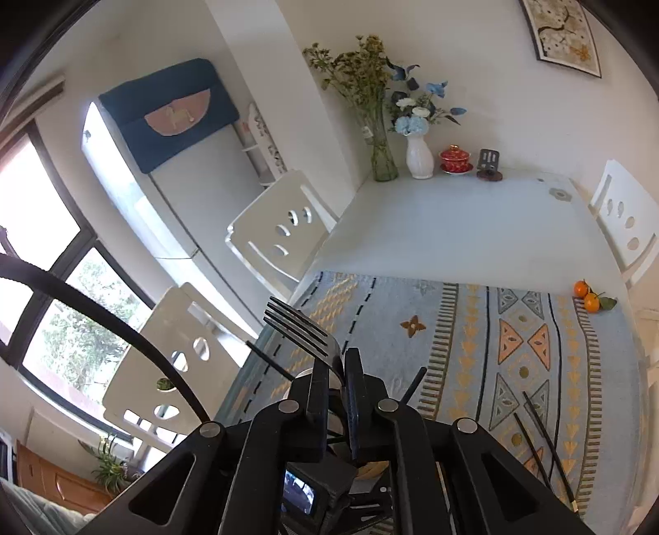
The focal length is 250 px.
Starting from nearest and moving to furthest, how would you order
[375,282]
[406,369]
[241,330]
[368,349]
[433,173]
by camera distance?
[406,369] → [368,349] → [375,282] → [241,330] → [433,173]

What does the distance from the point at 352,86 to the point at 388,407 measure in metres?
0.85

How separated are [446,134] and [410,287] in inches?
23.03

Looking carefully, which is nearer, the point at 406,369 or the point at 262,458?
the point at 262,458

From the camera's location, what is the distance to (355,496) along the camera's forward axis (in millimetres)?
207

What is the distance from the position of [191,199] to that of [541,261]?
111.0cm

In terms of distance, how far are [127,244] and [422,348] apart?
1.52 meters

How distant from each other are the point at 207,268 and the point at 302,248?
492 mm

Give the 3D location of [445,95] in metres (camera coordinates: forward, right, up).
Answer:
(0.522, 0.333, 0.576)

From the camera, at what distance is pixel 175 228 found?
0.81 metres

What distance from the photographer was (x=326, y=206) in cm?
80.2

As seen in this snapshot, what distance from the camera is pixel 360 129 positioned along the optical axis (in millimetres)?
720

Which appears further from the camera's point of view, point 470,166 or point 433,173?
point 433,173

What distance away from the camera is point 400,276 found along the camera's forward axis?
0.49 m

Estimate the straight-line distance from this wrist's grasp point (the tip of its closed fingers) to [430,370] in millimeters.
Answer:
258

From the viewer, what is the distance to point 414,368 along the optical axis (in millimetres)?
344

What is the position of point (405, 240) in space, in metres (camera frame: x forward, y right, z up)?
(0.557, 0.169, 0.118)

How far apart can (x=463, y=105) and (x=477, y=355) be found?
737mm

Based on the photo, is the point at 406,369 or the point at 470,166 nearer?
the point at 406,369

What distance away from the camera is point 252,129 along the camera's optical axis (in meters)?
0.70

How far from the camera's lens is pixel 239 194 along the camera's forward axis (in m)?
1.02

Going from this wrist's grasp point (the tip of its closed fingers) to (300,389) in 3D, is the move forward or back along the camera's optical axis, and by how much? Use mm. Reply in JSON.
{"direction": "back", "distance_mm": 36}

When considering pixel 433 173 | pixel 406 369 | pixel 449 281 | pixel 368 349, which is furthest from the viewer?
pixel 433 173

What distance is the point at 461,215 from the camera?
55.7 cm

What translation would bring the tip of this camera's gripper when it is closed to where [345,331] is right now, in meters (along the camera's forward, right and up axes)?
(0.300, 0.022, -0.030)

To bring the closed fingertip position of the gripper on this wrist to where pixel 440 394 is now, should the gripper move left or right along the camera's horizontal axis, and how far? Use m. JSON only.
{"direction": "right", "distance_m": 0.148}

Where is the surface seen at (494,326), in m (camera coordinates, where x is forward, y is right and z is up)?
(0.333, 0.252, -0.054)
